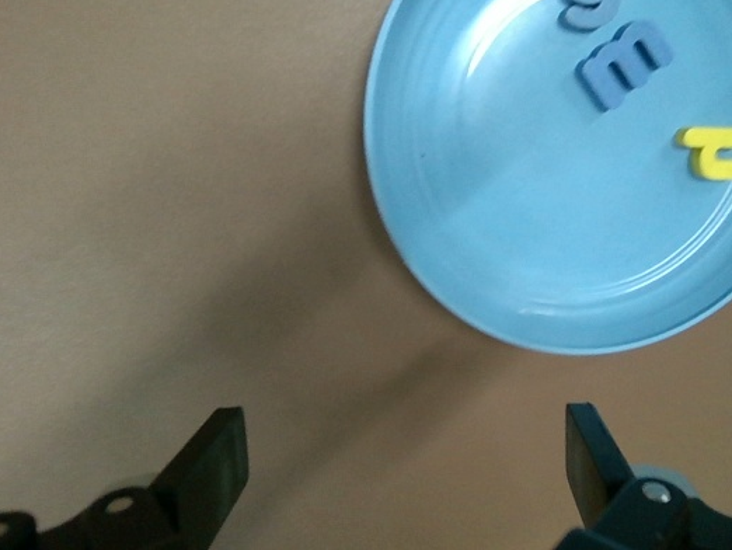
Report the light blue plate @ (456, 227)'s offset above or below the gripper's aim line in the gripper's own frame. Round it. up 5 cm
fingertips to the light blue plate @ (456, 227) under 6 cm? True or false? false
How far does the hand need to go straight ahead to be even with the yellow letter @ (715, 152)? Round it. ~9 cm
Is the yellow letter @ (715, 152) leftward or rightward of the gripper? right
